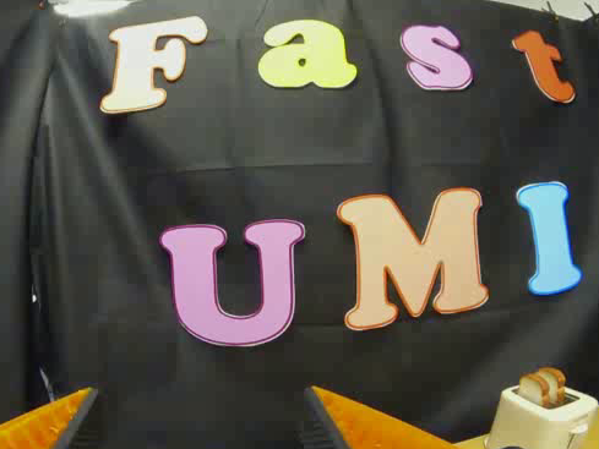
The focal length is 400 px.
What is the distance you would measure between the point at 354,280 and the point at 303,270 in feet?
0.345

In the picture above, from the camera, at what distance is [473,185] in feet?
2.644

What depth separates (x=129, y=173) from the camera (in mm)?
803

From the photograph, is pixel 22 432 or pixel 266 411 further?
pixel 266 411

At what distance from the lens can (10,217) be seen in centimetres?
62.2

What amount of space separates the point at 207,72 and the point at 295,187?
15.37 inches

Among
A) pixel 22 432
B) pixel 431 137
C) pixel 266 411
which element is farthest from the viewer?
pixel 431 137

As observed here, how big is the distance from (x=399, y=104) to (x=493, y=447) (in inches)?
33.12

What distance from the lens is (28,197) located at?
2.236ft

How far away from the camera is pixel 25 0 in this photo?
0.683 metres

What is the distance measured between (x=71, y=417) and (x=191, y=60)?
37.41 inches

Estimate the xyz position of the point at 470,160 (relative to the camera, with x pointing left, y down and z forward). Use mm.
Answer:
(-393, -156, 815)

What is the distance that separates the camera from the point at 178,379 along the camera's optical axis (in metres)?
0.719

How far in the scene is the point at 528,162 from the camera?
32.40 inches

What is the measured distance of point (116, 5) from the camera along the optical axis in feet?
3.068

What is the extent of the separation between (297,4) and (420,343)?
0.977m

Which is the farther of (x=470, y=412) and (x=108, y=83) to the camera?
(x=108, y=83)

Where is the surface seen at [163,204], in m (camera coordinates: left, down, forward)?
(0.286, -0.047, 0.791)

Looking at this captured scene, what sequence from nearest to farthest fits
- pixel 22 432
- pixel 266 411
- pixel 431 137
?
pixel 22 432 → pixel 266 411 → pixel 431 137

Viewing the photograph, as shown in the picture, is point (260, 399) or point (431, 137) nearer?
point (260, 399)

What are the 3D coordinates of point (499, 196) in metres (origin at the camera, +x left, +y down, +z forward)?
(-0.460, -0.068, 0.808)

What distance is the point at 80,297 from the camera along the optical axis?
0.706 m

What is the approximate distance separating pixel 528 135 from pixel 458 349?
1.929 feet
